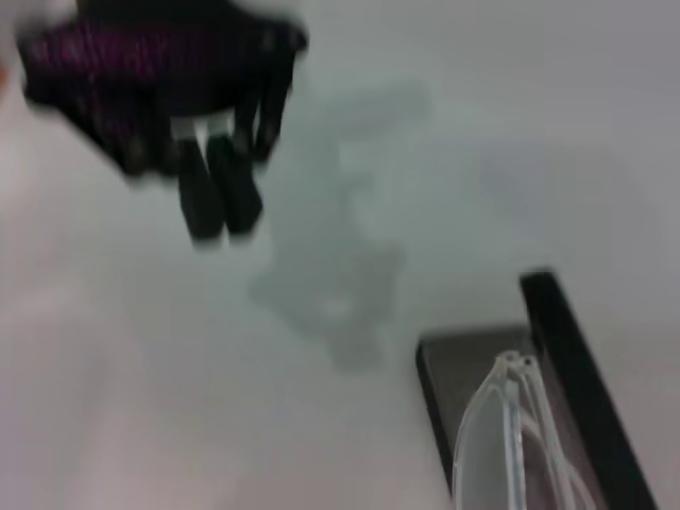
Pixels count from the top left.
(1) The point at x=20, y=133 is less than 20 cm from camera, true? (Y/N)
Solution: N
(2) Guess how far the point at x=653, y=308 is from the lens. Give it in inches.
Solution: 15.4 in
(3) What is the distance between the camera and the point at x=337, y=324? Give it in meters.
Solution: 0.361 m
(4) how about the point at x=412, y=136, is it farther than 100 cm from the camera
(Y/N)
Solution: N
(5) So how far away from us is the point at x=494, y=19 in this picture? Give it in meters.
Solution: 0.580 m
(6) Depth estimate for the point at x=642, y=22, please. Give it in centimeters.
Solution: 59.2 cm
